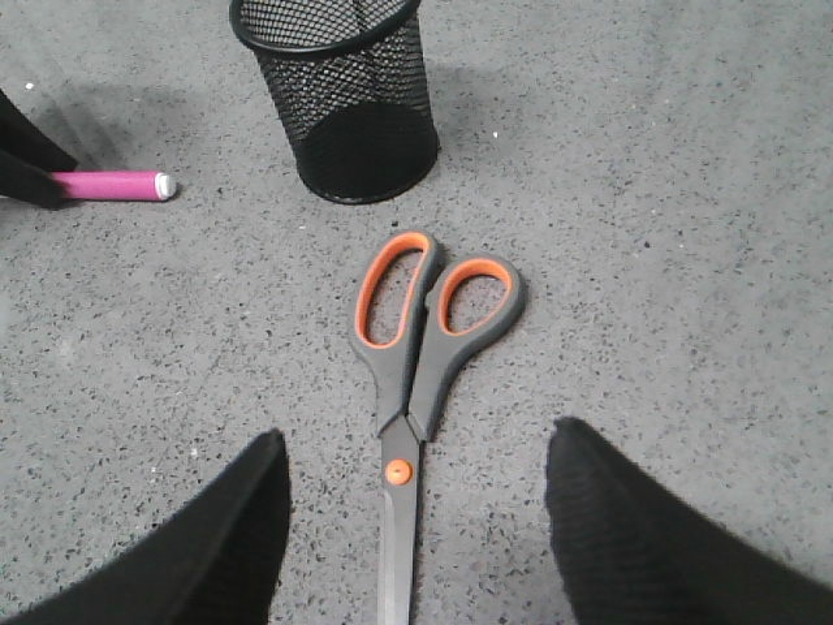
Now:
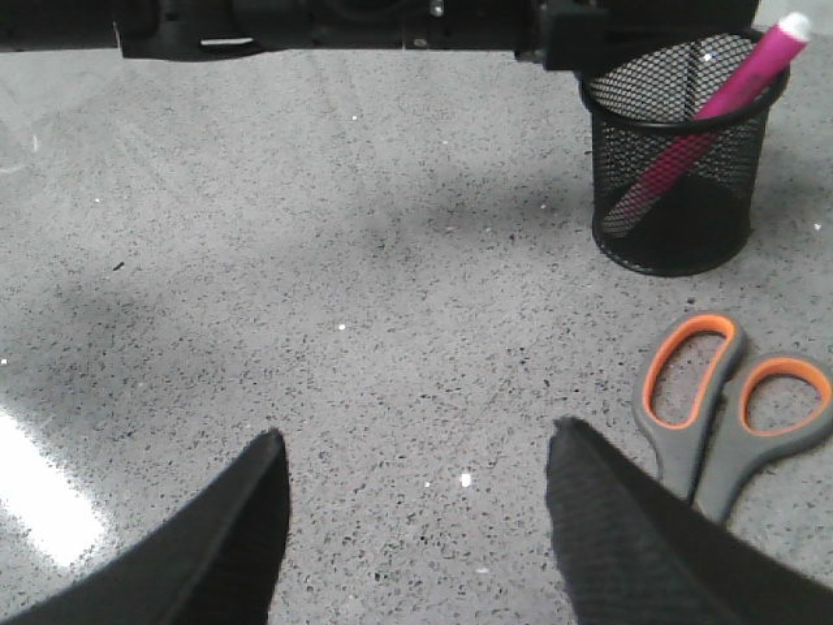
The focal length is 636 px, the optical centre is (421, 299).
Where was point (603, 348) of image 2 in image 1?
[320, 286]
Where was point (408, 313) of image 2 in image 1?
[114, 293]
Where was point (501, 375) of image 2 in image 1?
[223, 336]
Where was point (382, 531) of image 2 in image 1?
[108, 532]
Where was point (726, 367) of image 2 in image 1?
[425, 279]
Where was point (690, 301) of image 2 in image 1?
[394, 224]
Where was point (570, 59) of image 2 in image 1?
moved
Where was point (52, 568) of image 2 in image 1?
out of view
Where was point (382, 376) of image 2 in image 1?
[91, 368]
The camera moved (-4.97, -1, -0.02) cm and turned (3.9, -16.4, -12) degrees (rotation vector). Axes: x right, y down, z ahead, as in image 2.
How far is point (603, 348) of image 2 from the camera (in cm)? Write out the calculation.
Match in image 1: (320, 286)
Lens distortion: small
Without the rotation = (320, 286) rotated by (-3.9, 16.4, 12) degrees = (502, 328)
Disparity in x = 502 - 603 = -101 px
Pixels from centre = 502 - 421 = 81 px
Depth = (focal length * move right - pixels from centre * move ahead) / disparity = (636 * (-4.97) - 81 * (-0.02)) / (-101) = (-3160.92 - (-1.62)) / (-101) = -3159.3 / (-101) = 31.3 cm
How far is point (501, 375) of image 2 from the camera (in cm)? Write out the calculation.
Match in image 1: (223, 336)
Lens distortion: small
Without the rotation = (223, 336) rotated by (-3.9, 16.4, 12) degrees = (402, 355)
Disparity in x = 402 - 501 = -99 px
Pixels from centre = 402 - 421 = -19 px
Depth = (focal length * move right - pixels from centre * move ahead) / disparity = (636 * (-4.97) - (-19) * (-0.02)) / (-99) = (-3160.92 - 0.38) / (-99) = -3161.3 / (-99) = 31.9 cm
